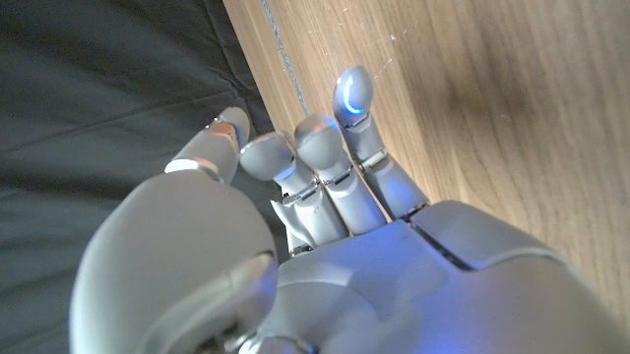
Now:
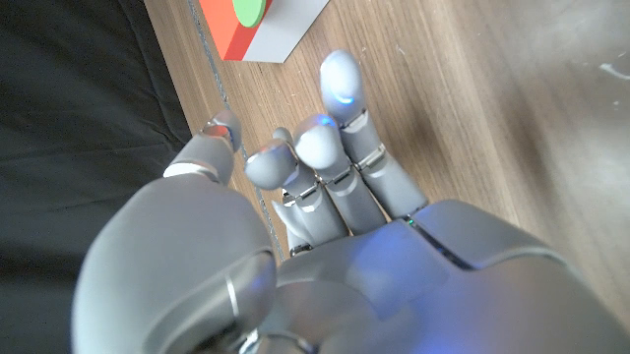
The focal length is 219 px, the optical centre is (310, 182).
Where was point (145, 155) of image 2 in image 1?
[216, 103]
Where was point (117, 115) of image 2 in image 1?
[189, 66]
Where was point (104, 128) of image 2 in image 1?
[182, 80]
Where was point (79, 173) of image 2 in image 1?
[170, 124]
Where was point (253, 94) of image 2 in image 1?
[302, 21]
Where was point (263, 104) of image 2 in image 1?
[313, 32]
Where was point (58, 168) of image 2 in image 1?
[156, 120]
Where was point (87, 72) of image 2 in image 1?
[160, 25]
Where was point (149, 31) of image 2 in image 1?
out of view
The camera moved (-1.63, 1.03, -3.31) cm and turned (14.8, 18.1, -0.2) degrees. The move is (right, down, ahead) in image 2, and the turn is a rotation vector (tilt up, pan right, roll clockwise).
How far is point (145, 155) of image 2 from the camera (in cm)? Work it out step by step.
Match in image 1: (216, 103)
Lens distortion: small, but non-square pixels can throw off triangulation
Estimated depth ≈ 54.7 cm
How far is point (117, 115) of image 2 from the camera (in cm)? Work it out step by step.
Match in image 1: (189, 66)
Lens distortion: small, but non-square pixels can throw off triangulation
Estimated depth ≈ 52.8 cm
